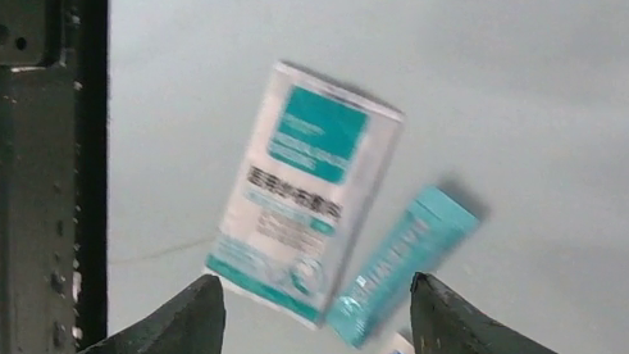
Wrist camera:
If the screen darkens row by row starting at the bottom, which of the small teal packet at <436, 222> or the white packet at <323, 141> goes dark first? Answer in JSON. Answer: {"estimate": "the small teal packet"}
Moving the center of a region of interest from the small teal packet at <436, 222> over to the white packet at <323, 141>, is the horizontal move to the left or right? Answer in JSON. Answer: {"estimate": "left"}
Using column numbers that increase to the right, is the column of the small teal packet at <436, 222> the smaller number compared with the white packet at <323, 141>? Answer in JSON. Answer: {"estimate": "no"}
